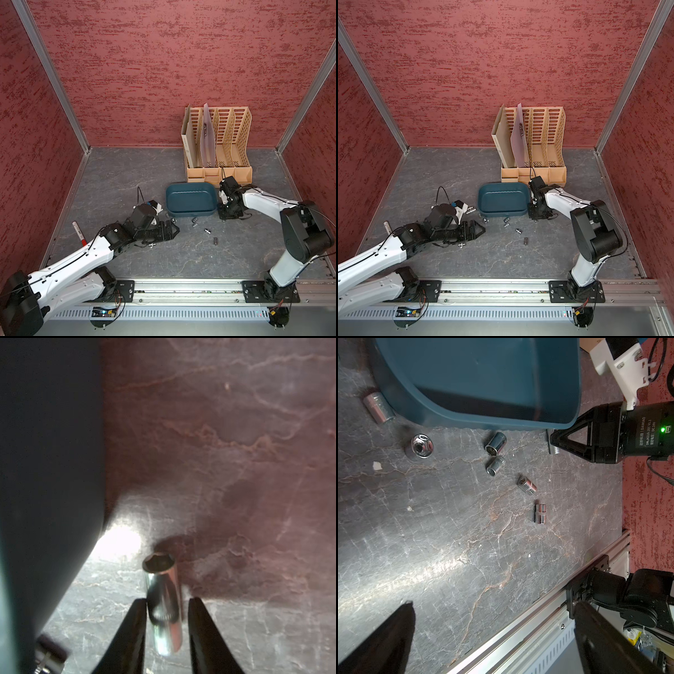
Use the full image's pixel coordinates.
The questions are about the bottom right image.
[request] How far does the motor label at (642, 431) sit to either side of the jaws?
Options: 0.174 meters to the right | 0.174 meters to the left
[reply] 0.174 meters to the right
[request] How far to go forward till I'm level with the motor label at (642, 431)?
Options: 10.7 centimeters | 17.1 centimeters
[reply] 17.1 centimeters
